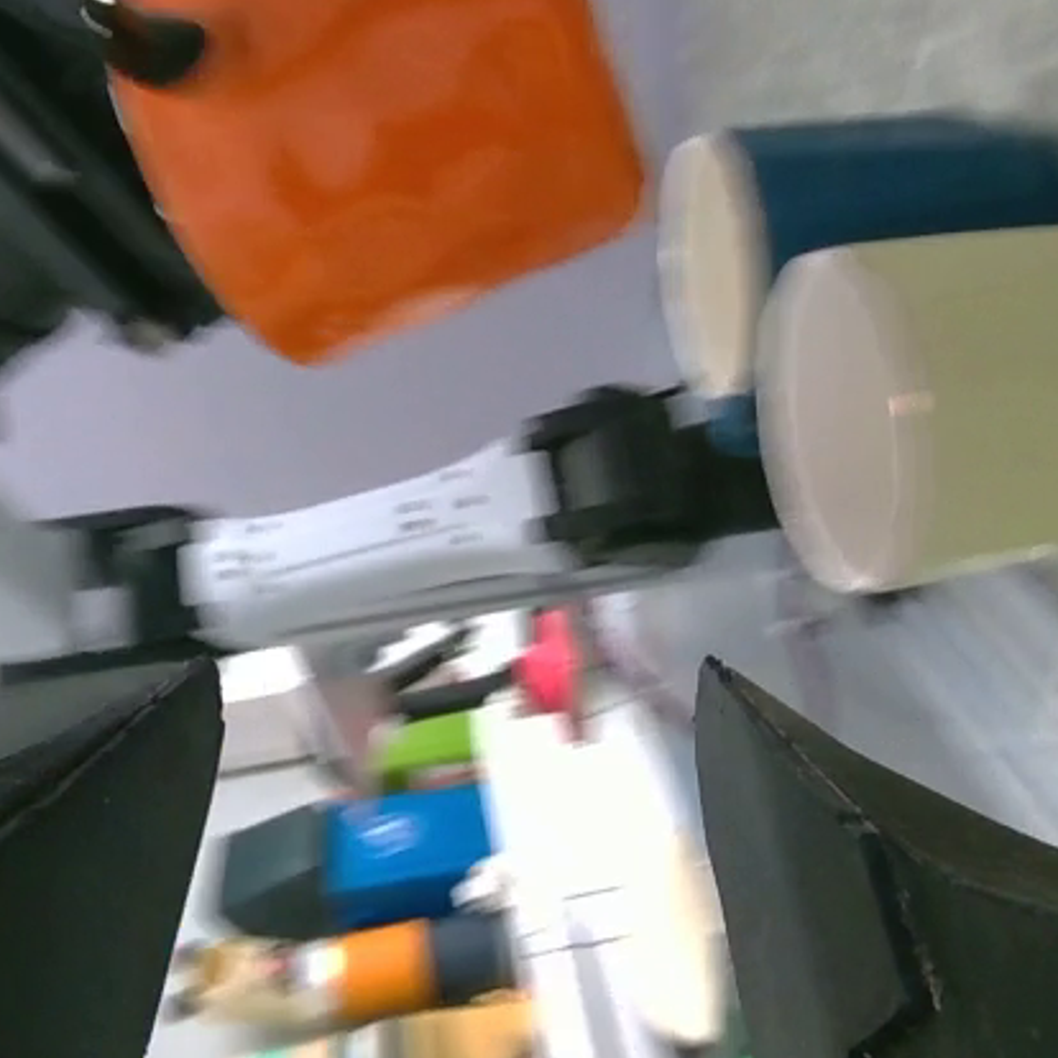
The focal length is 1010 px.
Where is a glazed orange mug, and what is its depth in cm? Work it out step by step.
Pixel: (399, 136)
Endpoints: (151, 190), (597, 34)
Apparent size = sqrt((597 - 151)^2 + (190 - 34)^2) = 472 px
Real size ≈ 8.4 cm
Distance from the camera = focal length * real size / apparent size = 1010 * 8.4 / 472 = 18.0 cm
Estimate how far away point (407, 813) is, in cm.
309.4
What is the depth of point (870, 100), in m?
0.434
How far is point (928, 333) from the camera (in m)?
0.208
